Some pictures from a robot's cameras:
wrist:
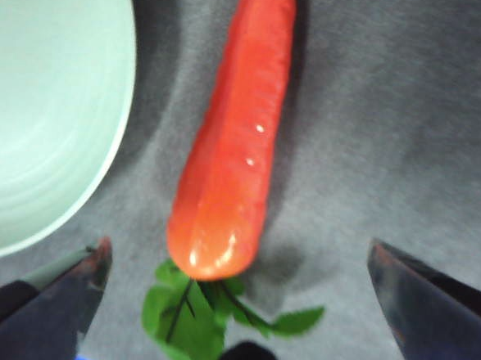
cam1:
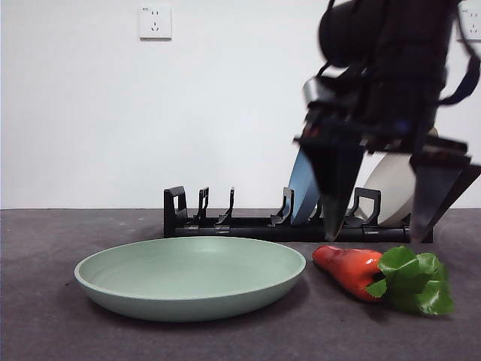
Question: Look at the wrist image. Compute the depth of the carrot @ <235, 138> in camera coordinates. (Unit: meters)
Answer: 0.146m.

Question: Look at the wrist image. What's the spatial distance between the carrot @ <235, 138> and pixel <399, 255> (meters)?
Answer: 0.072m.

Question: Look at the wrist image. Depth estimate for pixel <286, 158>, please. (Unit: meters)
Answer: 0.175m.

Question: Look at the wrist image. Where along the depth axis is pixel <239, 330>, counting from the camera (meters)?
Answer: 0.203m.

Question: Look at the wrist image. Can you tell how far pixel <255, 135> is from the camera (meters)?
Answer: 0.147m.

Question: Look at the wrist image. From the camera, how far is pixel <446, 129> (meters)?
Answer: 0.165m.

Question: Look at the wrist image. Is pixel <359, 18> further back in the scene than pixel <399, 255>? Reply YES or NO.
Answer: YES.

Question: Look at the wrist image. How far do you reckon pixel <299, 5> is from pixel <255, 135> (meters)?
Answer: 0.061m.

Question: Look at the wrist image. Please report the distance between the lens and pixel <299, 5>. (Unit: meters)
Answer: 0.158m.

